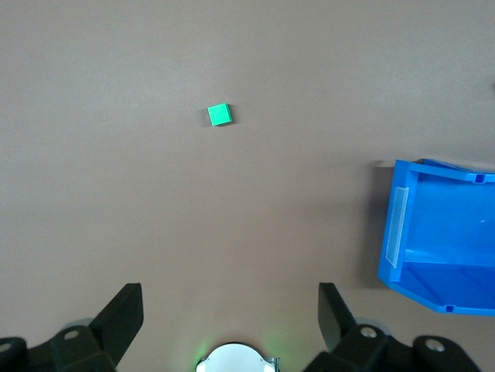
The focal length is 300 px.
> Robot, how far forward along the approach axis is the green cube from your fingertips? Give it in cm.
40.6
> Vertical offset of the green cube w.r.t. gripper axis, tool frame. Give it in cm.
16.8 up
